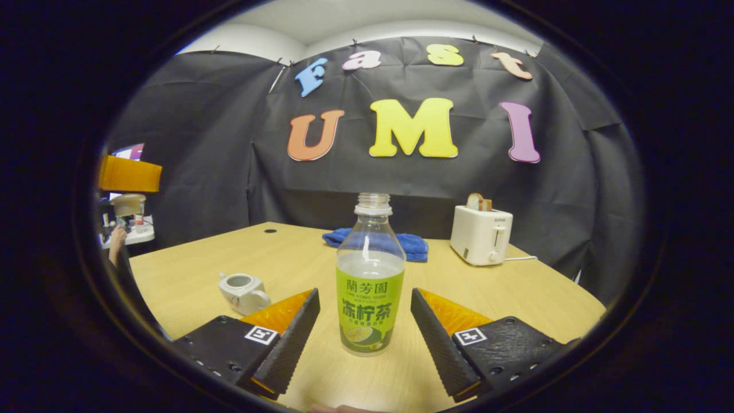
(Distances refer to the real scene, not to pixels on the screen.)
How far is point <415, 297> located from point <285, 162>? 0.975 meters.
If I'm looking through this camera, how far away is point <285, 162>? 0.885 meters.
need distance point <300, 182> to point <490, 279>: 0.887 meters.
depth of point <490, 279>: 0.344 meters.
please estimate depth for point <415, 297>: 0.133 meters.
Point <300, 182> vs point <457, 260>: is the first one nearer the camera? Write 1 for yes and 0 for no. 0
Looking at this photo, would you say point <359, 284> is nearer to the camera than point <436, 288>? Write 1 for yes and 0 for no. 1
